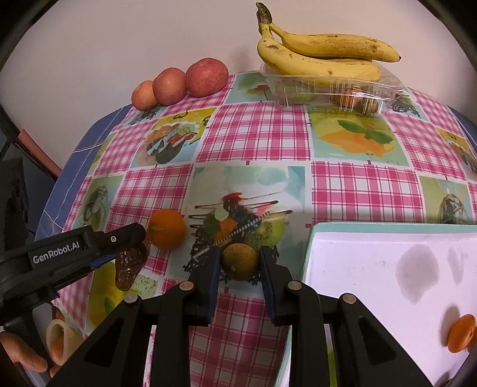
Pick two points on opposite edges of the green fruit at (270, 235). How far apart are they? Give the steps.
True size ≈ 2.1 cm
Edge pixels: (260, 225), (278, 242)
Size in the image = √((278 − 260)² + (242 − 225)²) = 25 px
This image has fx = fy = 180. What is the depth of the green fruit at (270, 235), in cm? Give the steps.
Distance from the camera = focal length × true size ÷ size in the image = 180 × 2.1 ÷ 25 = 15.1 cm
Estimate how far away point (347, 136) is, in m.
0.164
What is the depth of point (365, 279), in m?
0.106
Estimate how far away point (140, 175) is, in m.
0.223
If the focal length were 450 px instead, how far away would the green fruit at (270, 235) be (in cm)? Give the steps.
Distance from the camera = focal length × true size ÷ size in the image = 450 × 2.1 ÷ 25 = 37.8 cm
